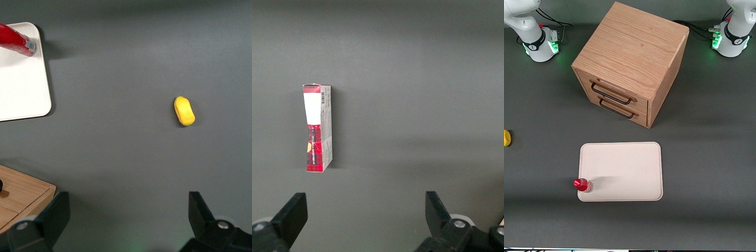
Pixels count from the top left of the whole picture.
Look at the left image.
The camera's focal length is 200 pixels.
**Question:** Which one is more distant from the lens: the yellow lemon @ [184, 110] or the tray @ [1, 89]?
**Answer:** tray

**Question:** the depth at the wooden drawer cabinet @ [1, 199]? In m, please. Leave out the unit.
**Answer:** 0.512

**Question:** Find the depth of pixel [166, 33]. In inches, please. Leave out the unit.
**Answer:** 22.2

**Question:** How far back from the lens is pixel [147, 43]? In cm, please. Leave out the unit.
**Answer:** 57.1

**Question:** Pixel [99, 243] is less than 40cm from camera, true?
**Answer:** No

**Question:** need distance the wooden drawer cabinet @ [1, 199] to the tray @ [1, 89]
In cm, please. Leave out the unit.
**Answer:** 31.5

